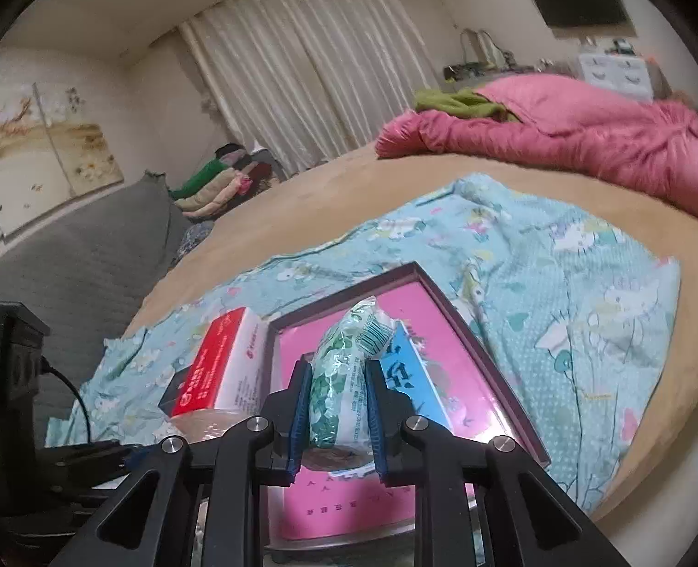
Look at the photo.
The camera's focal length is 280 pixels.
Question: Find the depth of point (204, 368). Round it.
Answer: 11 in.

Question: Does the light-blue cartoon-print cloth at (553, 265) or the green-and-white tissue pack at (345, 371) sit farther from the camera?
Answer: The light-blue cartoon-print cloth.

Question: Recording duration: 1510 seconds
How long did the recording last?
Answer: The recording lasted 1510 seconds.

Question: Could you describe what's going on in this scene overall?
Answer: A black gripper is holding a packaged item in a bedroom, above a bed with a patterned cloth spread over it. A framed board and a box are lying on the cloth, and bedding and a stack of folded fabrics sit further back. Pale curtains hang along the back wall, and a picture hangs on the wall to the left.

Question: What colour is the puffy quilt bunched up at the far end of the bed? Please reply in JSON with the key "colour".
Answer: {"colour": "pink"}

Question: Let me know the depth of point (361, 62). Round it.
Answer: 90 in.

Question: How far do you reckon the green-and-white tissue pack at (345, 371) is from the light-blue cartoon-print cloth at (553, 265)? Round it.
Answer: 13 in.

